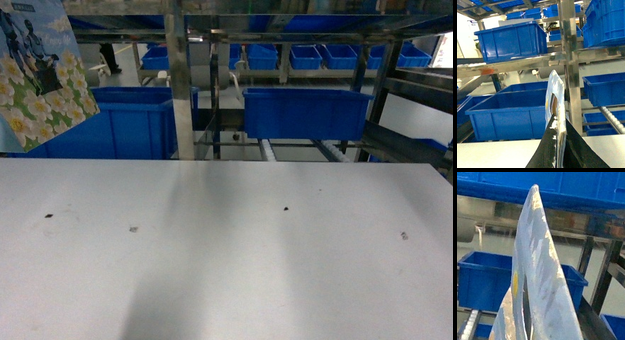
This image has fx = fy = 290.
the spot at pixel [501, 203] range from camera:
501 mm
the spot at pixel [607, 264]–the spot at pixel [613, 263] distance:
35 mm
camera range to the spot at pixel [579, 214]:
517 mm
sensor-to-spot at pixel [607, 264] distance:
1259 mm
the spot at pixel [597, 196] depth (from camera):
506 mm
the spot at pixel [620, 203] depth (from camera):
516 mm
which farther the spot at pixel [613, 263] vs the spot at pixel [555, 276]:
the spot at pixel [613, 263]
